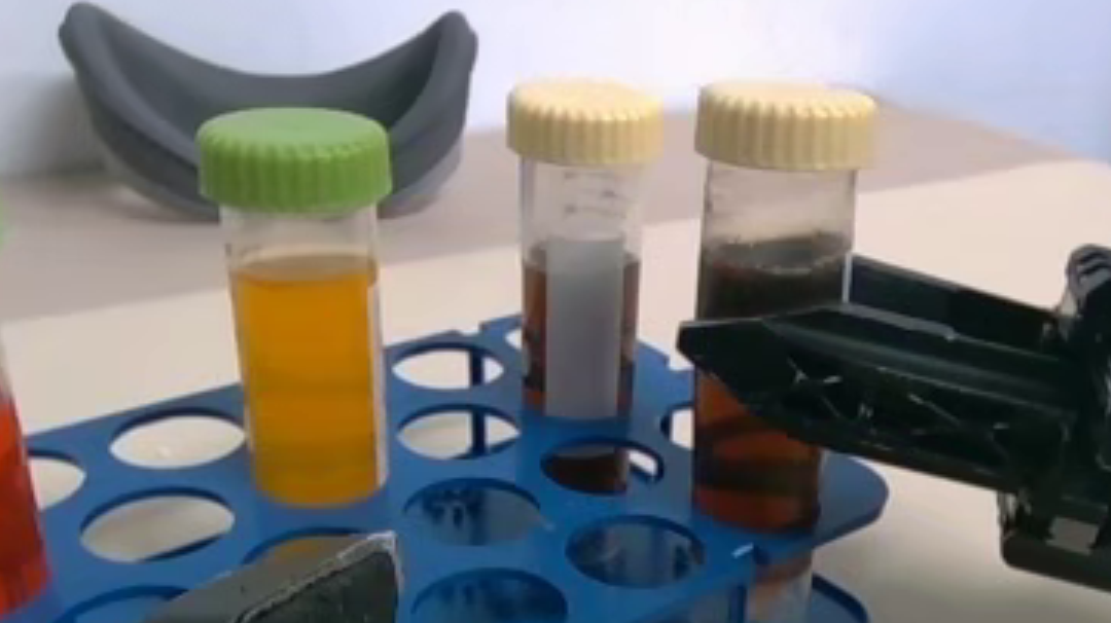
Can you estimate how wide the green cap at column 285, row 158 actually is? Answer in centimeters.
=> approx. 3.3 cm
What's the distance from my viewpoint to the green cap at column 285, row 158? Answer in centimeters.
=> approx. 22.0 cm
